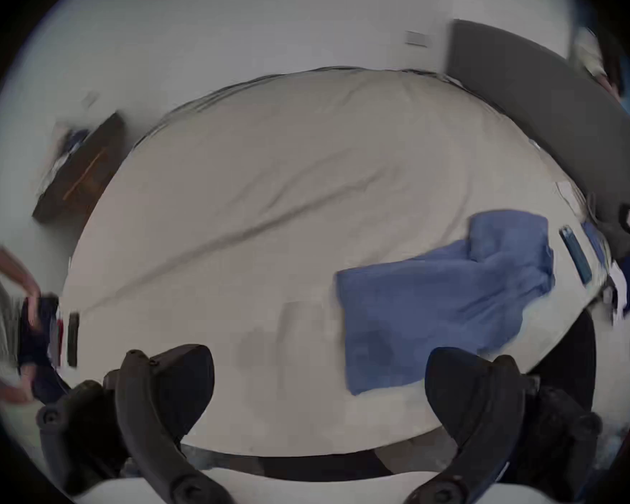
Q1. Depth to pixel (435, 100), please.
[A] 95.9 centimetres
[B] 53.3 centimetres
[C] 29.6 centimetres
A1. B

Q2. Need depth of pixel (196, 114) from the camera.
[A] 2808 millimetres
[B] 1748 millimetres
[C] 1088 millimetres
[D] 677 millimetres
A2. D

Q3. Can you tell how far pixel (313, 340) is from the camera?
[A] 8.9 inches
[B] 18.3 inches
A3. A

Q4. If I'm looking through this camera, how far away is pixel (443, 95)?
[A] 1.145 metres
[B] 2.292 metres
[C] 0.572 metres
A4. C

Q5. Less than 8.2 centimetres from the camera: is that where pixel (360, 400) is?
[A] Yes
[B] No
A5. B

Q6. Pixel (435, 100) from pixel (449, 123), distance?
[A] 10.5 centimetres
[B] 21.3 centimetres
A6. B

